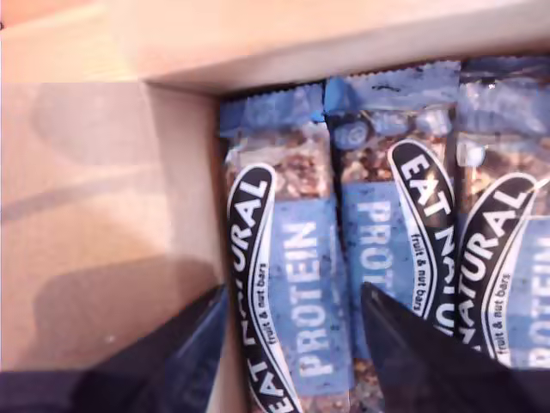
spatial distance the spot at (435, 141) to the snackbars seen at (293, 284): 6.8cm
true distance the spot at (123, 251) to the spot at (357, 215): 7.9cm
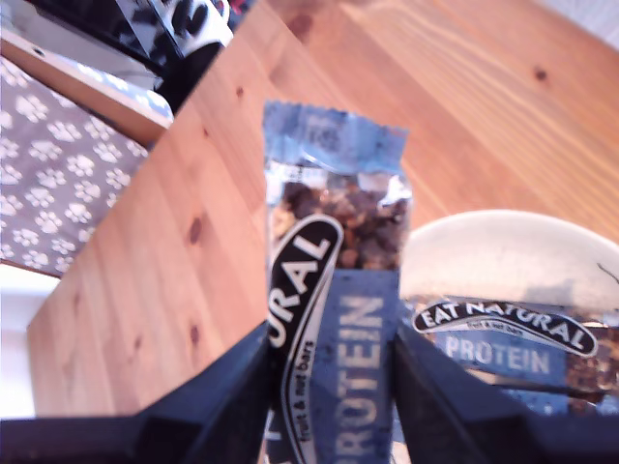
spatial distance the spot at (271, 386) to the plate seen at (503, 255): 18.7cm
true distance the spot at (450, 322) to the spot at (455, 326): 0.4cm
